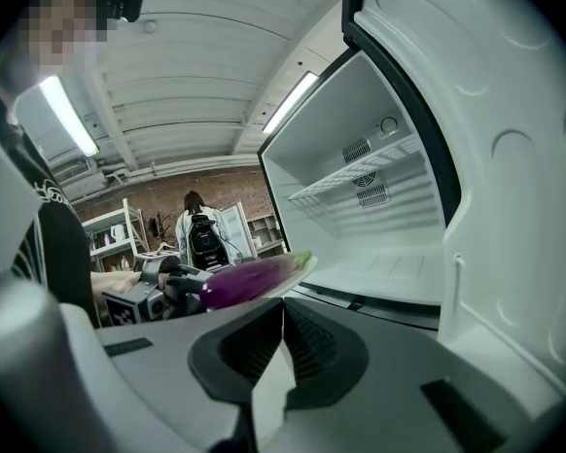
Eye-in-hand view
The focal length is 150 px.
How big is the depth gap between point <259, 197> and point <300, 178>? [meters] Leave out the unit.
2.82
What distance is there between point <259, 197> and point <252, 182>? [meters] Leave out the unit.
0.40
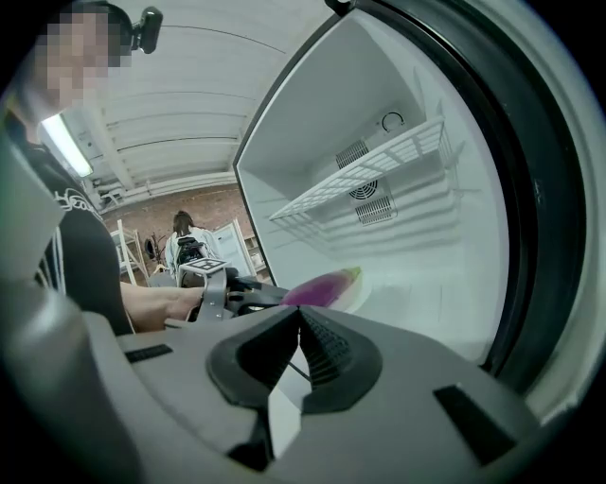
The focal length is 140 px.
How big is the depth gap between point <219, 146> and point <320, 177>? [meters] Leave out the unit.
1.65
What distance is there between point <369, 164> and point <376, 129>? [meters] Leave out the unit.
0.18
